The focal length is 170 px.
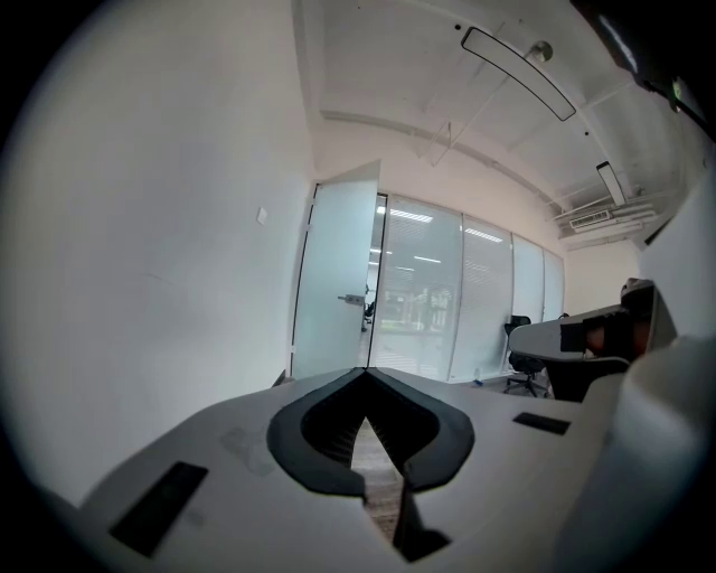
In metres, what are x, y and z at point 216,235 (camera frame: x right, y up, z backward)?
(-0.631, 0.220, -0.587)

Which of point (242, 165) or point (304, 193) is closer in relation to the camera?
point (242, 165)

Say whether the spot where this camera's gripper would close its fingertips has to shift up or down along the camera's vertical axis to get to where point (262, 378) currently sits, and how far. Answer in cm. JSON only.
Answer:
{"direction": "down", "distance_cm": 72.1}

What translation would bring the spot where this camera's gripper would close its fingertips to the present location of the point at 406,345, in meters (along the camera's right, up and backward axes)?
(0.555, -0.684, -1.871)

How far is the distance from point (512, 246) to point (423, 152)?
7.008 feet

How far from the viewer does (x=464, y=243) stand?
2133 mm

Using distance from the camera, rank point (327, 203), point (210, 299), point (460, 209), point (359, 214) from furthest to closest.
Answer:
point (460, 209) → point (327, 203) → point (359, 214) → point (210, 299)

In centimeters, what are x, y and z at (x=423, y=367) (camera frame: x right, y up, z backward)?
(81.1, -106.8, -199.6)

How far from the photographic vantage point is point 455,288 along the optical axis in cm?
209.2

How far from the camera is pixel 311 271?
1764mm

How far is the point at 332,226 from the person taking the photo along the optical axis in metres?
1.65

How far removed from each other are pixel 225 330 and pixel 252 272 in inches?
15.42

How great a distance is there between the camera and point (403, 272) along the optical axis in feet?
6.59

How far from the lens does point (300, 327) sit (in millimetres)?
1789

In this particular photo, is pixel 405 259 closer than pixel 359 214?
No

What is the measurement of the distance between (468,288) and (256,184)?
2.54 meters

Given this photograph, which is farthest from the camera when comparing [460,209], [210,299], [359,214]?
[460,209]

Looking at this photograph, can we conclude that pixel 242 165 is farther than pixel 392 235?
No

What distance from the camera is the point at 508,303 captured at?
86.36 inches

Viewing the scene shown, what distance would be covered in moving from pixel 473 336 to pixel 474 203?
6.624 ft

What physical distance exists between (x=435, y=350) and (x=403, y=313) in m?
0.69

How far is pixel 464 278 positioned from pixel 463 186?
145.7cm

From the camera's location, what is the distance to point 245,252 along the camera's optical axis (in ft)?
2.78

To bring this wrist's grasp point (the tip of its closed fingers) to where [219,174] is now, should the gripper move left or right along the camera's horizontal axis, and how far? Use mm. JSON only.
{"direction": "left", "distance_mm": 595}

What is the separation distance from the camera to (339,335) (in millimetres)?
1442

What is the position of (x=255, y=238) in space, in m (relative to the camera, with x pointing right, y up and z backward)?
(-0.657, 0.293, -0.931)

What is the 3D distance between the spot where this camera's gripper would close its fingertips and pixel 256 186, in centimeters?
111.6
